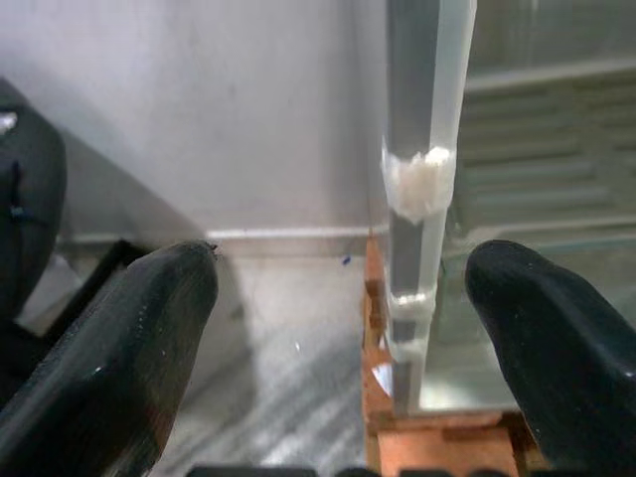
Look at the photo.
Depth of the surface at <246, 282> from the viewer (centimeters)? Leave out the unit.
95.1
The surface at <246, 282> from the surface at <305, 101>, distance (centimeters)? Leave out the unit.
45.8
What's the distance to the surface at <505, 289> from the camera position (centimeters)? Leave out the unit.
8.3
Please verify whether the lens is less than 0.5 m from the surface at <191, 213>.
No
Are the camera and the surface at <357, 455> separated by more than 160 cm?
No
